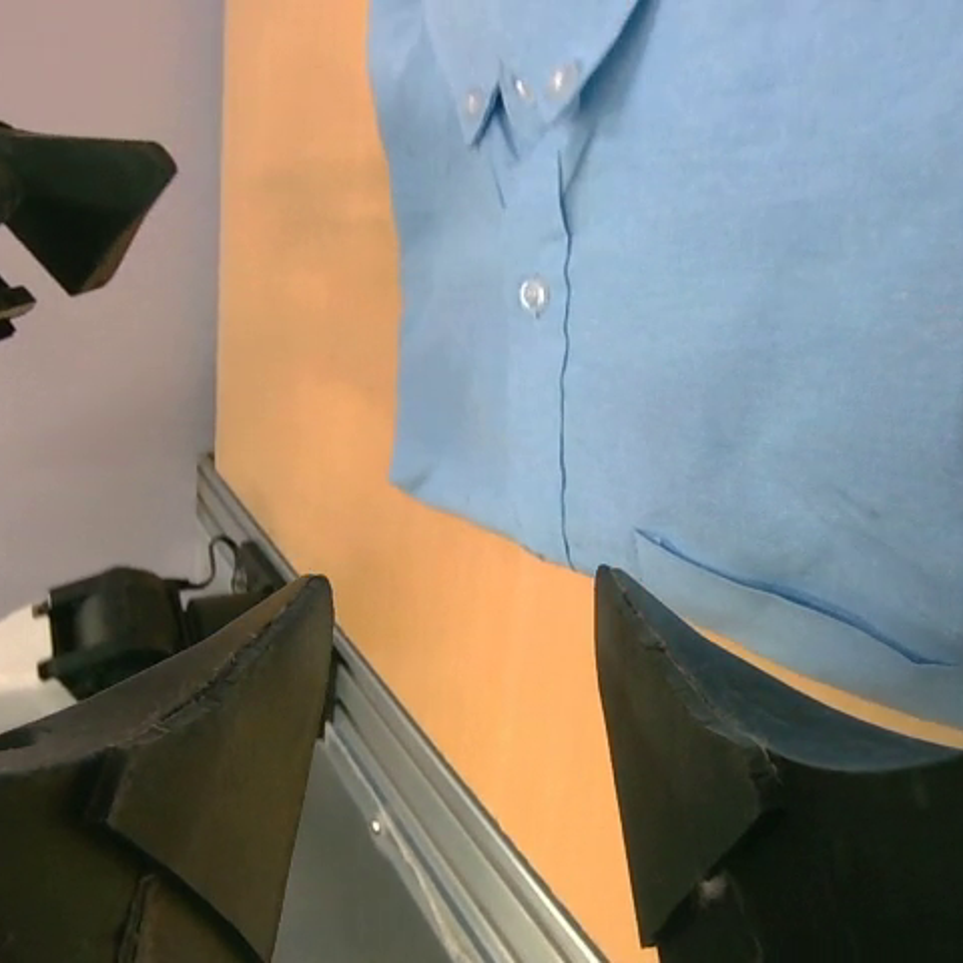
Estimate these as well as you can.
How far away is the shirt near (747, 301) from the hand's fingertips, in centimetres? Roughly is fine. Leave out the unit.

9

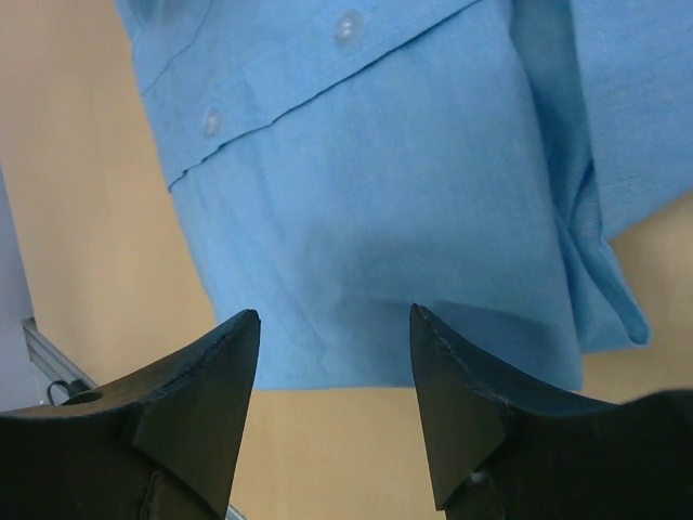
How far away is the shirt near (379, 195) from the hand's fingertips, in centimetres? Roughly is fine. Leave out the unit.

5

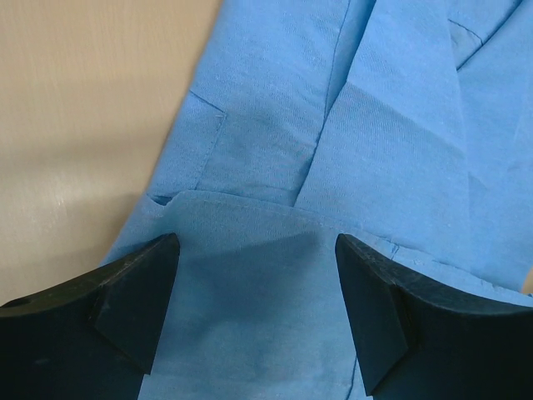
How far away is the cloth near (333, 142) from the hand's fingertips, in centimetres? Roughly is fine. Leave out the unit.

6

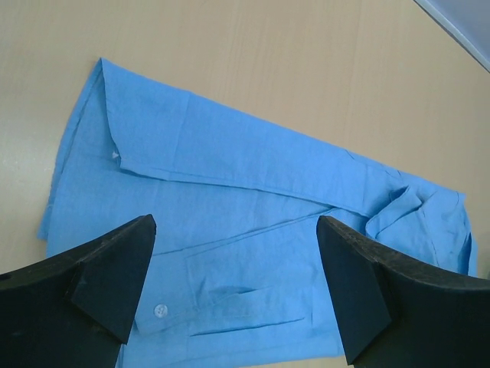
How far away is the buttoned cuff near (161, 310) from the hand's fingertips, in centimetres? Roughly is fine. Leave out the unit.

16

